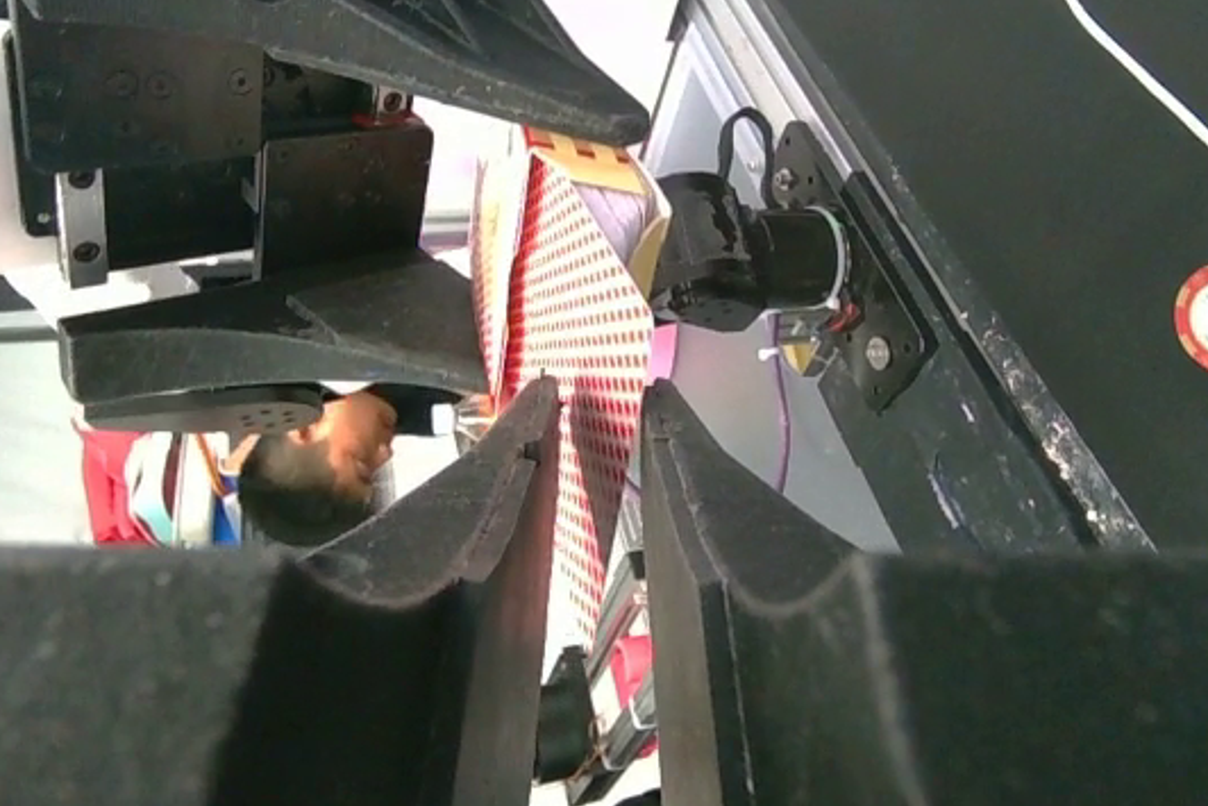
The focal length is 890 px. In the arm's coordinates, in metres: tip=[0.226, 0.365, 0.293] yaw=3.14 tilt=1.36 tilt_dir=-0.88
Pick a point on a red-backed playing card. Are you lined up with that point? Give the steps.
Red-backed playing card: pixel (586, 314)
Where the gripper would land if lowered vertically: (608, 394)
Offset right in the picture ~ -0.009 m
Offset up in the picture ~ 0.013 m
Picture right, in the arm's axes = (cos(yaw), sin(yaw)) = (cos(3.14), sin(3.14)) = (-1.000, 0.002)
Picture up, in the arm's axes = (-sin(yaw), cos(yaw)) = (-0.002, -1.000)
Move = offset right * picture right + offset up * picture up = -0.009 * (-1.000, 0.002) + 0.013 * (-0.002, -1.000) = (0.009, -0.013) m
New position = tip + move = (0.226, 0.365) + (0.009, -0.013) = (0.235, 0.352) m
Length of the move = sqrt(0.009**2 + (-0.013)**2) = 0.016 m
Lined up (within 0.02 m)? 0.016 < 0.02, so yes
